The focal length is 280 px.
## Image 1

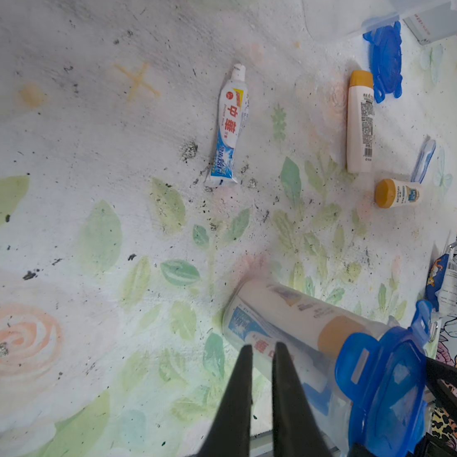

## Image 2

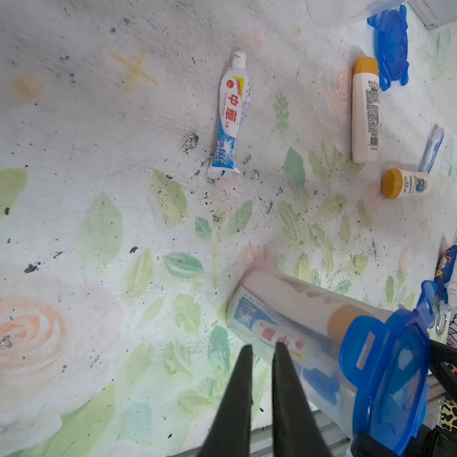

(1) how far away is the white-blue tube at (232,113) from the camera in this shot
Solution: 23.1 cm
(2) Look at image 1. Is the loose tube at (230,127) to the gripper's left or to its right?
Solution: Left
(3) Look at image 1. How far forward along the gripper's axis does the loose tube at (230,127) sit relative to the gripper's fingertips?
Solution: 17.5 cm
